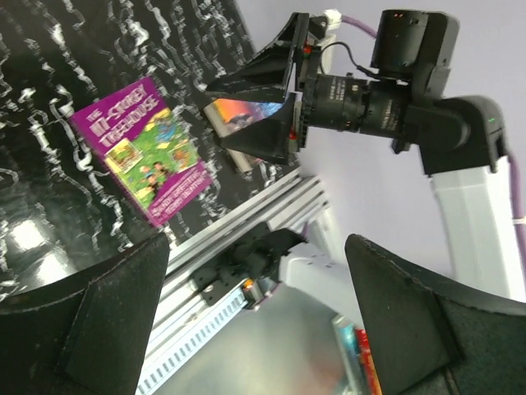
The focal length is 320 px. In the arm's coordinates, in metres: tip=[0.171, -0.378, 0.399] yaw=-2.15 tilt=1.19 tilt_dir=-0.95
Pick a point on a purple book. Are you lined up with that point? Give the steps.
Purple book: at (130, 127)
Going straight down, the gripper lands at: (67, 249)
Error right in the image ≈ 0.057 m
Error up in the image ≈ 0.180 m
Image right, in the arm's axes = (cos(yaw), sin(yaw)) = (cos(-2.15), sin(-2.15)) = (-0.547, -0.837)
Image up, in the arm's axes = (-sin(yaw), cos(yaw)) = (0.837, -0.547)
Move = error right × image right + error up × image up = 0.057 × (-0.547, -0.837) + 0.180 × (0.837, -0.547) = (0.119, -0.146) m
Goal = tip + move = (0.171, -0.378) + (0.119, -0.146) = (0.290, -0.524) m
Distance to move = √(0.119² + (-0.146)²) = 0.188 m
Lined up (within 0.02 m)? 0.188 ≥ 0.02, so no
